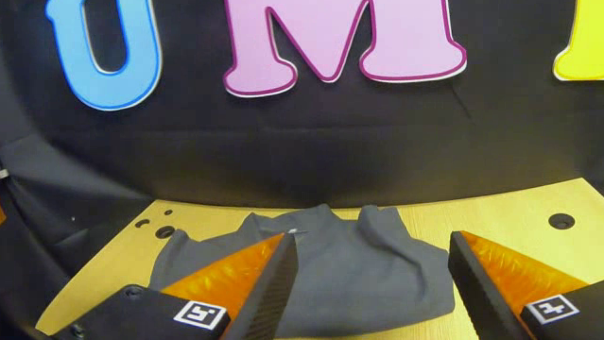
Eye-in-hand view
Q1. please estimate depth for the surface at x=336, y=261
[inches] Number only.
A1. 20.5

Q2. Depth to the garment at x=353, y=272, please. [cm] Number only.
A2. 48.2

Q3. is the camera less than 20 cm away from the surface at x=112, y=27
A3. No

